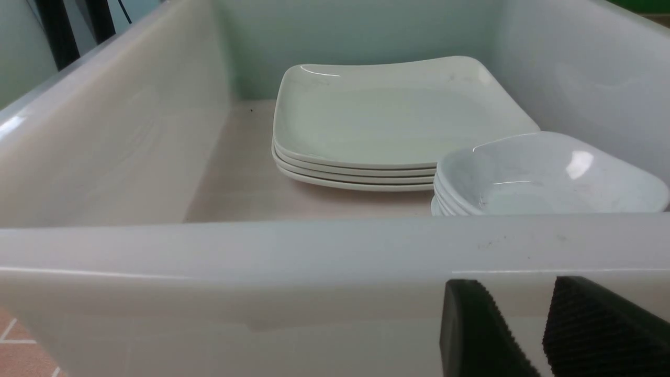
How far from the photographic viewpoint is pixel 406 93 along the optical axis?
547mm

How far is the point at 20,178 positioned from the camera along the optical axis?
0.215m

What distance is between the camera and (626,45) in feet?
1.117

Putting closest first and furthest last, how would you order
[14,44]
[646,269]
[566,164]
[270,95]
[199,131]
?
1. [646,269]
2. [566,164]
3. [199,131]
4. [270,95]
5. [14,44]

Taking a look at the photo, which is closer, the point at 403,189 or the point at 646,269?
the point at 646,269

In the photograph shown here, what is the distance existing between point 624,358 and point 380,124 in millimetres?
415

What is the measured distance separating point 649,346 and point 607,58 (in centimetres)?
34.3

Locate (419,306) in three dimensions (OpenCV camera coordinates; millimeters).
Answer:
(24, 33, 139)

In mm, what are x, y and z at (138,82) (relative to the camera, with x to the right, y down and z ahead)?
(-141, -79, 337)

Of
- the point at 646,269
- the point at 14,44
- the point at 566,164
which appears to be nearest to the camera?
the point at 646,269

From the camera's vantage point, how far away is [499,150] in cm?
35.4

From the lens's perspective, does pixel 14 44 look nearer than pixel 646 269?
No

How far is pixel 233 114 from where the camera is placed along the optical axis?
56.1 cm

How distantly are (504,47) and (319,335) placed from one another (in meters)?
0.498

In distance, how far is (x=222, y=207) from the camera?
1.357 ft

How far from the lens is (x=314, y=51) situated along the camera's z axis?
570 millimetres

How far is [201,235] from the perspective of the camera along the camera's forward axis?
0.151m

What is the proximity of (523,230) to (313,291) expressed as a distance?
0.067m

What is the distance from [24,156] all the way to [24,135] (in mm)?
11

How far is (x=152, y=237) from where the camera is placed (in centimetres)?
15.0

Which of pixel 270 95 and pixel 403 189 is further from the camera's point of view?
pixel 270 95

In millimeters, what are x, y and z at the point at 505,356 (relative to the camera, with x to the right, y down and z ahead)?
(29, 27, 80)

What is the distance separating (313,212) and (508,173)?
0.523 ft
